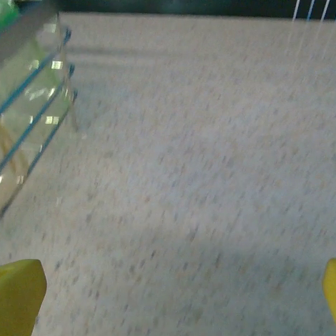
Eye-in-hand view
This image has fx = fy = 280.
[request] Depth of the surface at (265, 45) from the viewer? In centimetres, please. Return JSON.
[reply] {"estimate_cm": 34.0}
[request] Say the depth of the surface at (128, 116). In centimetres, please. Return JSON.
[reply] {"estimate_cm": 27.1}
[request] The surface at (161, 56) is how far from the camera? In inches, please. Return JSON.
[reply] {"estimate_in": 13.4}
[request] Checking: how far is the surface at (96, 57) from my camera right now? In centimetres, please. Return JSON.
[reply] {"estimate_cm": 34.9}
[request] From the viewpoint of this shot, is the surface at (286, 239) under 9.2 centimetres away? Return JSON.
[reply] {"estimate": false}
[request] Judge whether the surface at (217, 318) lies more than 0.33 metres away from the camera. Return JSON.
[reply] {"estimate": false}
